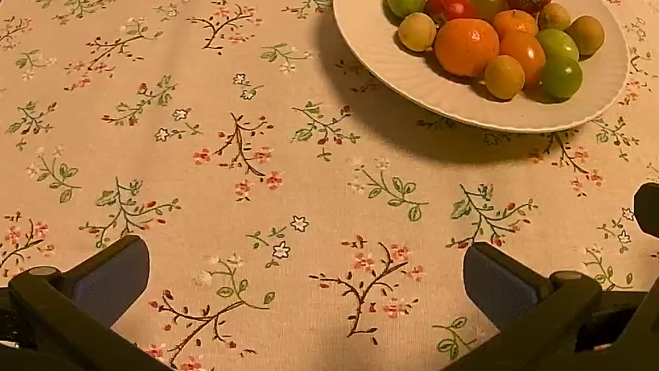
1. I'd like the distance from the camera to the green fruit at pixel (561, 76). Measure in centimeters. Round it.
That's 27 centimeters.
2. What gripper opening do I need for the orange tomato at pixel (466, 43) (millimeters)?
Maybe 36 millimeters.
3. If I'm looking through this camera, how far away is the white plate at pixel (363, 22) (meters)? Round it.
0.32 meters or so.
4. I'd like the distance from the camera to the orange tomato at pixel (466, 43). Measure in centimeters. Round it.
Somewhere near 29 centimeters.
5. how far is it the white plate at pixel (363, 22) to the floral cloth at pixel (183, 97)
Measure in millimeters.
My estimate is 128 millimeters.
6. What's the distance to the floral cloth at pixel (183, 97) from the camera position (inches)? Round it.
The depth is 12 inches.
